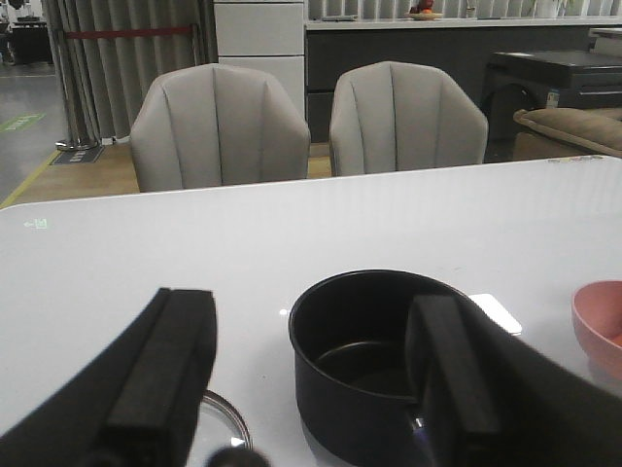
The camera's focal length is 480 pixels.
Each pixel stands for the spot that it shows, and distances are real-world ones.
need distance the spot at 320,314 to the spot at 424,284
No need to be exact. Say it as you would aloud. Ten centimetres.
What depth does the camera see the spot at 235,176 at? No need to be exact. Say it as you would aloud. One hundred forty-one centimetres.
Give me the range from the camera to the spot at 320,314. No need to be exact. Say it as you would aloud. Forty-six centimetres.
